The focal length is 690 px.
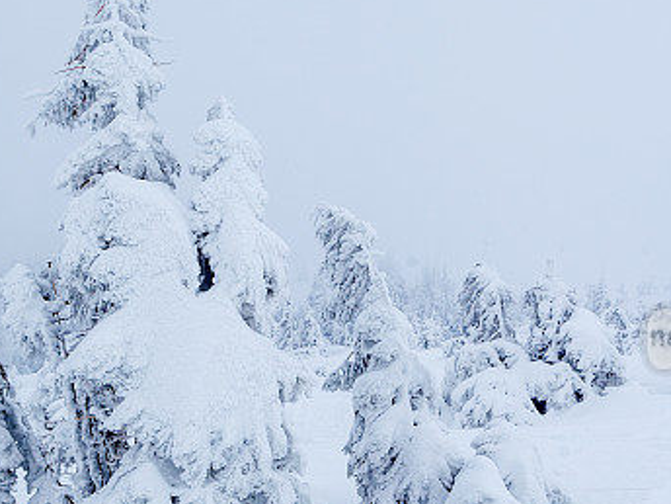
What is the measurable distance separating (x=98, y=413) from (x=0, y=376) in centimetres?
295

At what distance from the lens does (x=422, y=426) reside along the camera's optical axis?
15.5 m

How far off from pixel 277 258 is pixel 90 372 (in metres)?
3.01

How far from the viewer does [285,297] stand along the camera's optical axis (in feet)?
32.2

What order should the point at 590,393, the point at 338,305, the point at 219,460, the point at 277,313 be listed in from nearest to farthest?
1. the point at 219,460
2. the point at 277,313
3. the point at 338,305
4. the point at 590,393

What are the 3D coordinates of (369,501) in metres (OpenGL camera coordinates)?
(0.79, -5.76, -15.54)

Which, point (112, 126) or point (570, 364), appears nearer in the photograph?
point (112, 126)

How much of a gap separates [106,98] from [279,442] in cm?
523

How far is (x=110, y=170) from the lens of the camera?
9284mm

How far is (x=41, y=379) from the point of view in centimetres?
921

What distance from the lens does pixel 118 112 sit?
9618 mm

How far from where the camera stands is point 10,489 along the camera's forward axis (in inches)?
398

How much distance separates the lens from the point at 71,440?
8.73m

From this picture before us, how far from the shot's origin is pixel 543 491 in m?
15.6

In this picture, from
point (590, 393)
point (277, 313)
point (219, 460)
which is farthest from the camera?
point (590, 393)

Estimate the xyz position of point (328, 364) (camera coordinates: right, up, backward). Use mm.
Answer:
(-729, -10841, -66033)

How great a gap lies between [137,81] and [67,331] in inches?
140

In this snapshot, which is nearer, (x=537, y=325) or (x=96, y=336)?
(x=96, y=336)

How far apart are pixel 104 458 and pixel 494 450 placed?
10.6 meters

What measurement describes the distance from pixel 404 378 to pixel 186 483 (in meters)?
7.77

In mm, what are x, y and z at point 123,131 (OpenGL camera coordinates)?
(-2834, 1580, -9351)

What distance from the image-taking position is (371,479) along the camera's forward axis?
51.4ft
